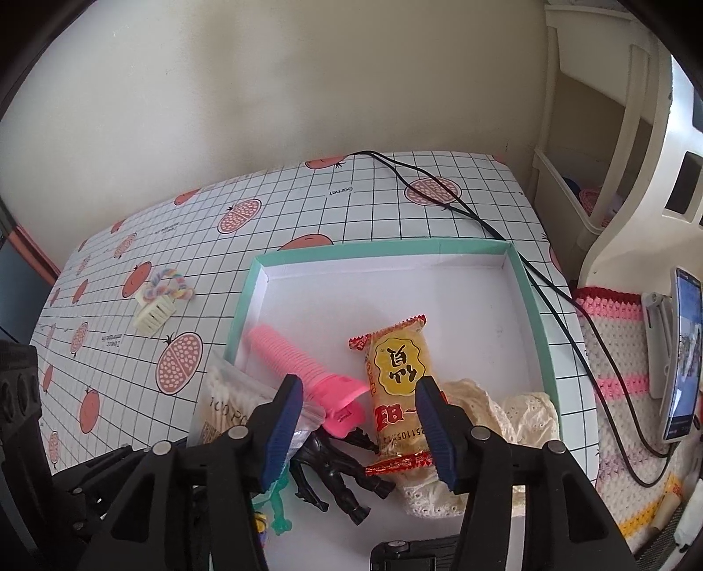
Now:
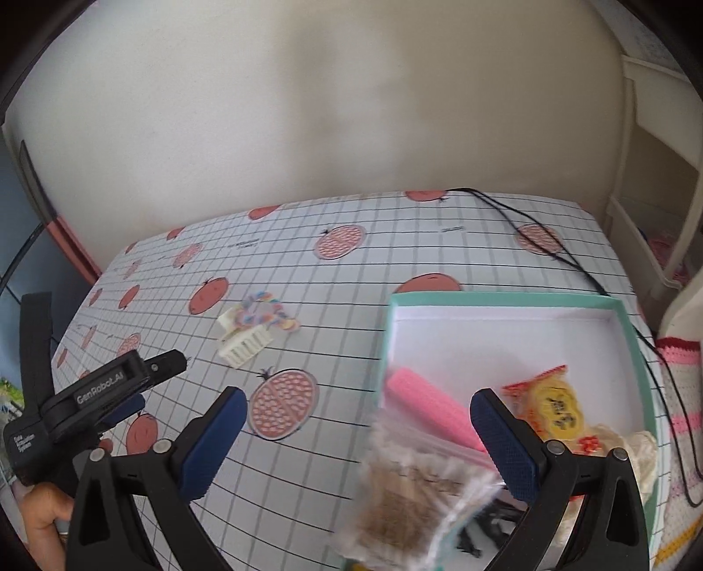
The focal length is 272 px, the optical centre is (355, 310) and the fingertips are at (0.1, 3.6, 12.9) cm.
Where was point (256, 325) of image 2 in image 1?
[156, 298]
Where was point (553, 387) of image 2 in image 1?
[399, 337]
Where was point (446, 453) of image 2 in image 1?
[256, 393]
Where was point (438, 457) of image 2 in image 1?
[246, 395]
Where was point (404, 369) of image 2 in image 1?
[261, 325]
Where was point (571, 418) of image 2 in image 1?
[410, 371]
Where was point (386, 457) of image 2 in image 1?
[209, 393]
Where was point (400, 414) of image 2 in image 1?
[255, 366]
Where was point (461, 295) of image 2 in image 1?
[323, 250]
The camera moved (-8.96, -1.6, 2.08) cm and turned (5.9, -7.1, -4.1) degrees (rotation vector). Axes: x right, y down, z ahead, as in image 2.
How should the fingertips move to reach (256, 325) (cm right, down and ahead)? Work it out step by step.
In image 1: (156, 298)
Lens distortion: too large to triangulate
Depth by eye ≈ 24.2 cm
Right of the camera ≈ -9.3 cm
Down from the camera ≈ 1.4 cm
Offset = (right, down, depth) − fingertips = (-9.3, 1.4, 24.2) − (0.1, 3.6, 12.9) = (-9.4, -2.2, 11.3) cm
Would the fingertips close on that exact spot? no
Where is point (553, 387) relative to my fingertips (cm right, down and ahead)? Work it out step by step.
In image 1: (399, 337)
Lens distortion: too large to triangulate
Depth by eye ≈ 14.3 cm
Right of the camera ≈ 13.5 cm
Down from the camera ≈ 5.2 cm
Offset = (right, down, depth) − fingertips = (13.5, 5.2, 14.3) − (0.1, 3.6, 12.9) = (13.4, 1.6, 1.4) cm
Would the fingertips close on that exact spot? no
